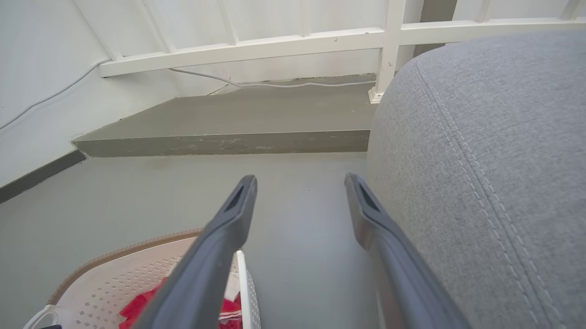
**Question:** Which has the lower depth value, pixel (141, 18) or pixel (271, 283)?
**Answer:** pixel (271, 283)

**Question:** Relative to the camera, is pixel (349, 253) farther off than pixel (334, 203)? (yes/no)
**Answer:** no

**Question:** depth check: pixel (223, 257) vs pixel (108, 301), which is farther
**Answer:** pixel (108, 301)

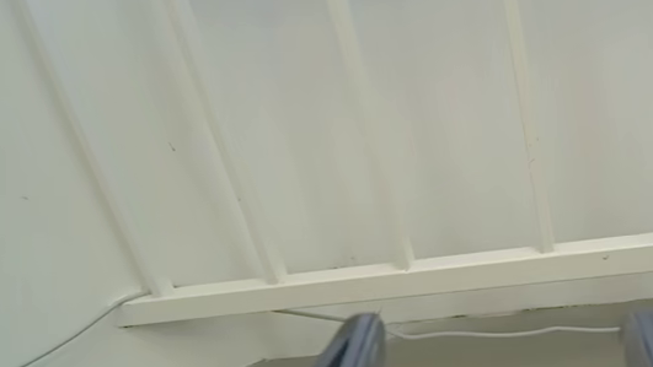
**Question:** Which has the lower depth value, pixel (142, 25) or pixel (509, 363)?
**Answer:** pixel (509, 363)

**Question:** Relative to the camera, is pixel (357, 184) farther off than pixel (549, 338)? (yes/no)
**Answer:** yes

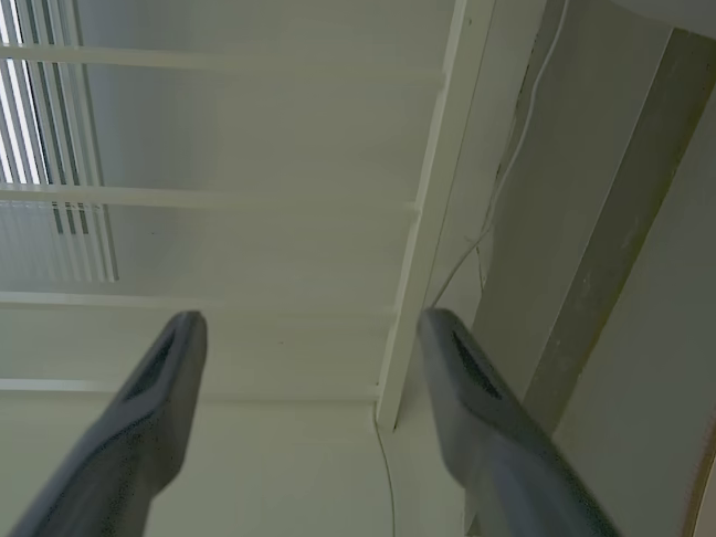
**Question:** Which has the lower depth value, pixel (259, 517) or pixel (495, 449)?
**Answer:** pixel (495, 449)

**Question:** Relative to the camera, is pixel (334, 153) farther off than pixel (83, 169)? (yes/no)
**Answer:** yes

